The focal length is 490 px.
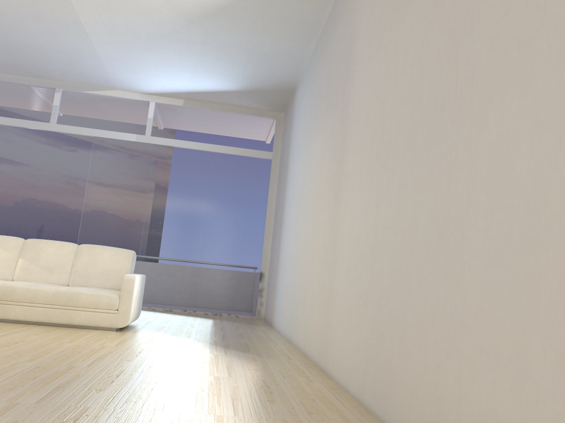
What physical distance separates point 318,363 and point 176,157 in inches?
209

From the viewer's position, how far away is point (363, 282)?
3.01 metres

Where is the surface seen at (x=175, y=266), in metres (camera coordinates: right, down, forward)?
(-1.77, 0.92, 8.08)

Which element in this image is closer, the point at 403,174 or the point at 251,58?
the point at 403,174

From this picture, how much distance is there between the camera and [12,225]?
1214 centimetres

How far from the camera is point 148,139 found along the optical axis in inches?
325

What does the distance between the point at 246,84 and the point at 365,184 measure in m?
4.78

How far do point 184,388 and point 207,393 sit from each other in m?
0.15

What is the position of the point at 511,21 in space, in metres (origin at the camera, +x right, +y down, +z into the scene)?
(0.79, -0.66, 1.69)

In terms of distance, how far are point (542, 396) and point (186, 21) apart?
5.57 m

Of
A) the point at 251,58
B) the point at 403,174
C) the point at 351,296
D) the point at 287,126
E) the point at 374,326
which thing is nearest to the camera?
the point at 403,174

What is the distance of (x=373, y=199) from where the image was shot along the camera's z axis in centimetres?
300

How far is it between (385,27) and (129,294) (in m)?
3.45

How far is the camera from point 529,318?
1415 mm

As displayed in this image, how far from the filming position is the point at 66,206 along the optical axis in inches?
518

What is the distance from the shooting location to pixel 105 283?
5385 mm

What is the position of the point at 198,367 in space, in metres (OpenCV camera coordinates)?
(-0.58, 1.08, 3.41)

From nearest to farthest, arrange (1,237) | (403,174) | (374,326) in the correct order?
(403,174), (374,326), (1,237)

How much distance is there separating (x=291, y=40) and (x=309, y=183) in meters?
1.94

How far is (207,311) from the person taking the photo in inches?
317

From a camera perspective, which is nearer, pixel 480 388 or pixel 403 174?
pixel 480 388

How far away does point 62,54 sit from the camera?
7060mm

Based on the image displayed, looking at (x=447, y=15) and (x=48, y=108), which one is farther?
(x=48, y=108)
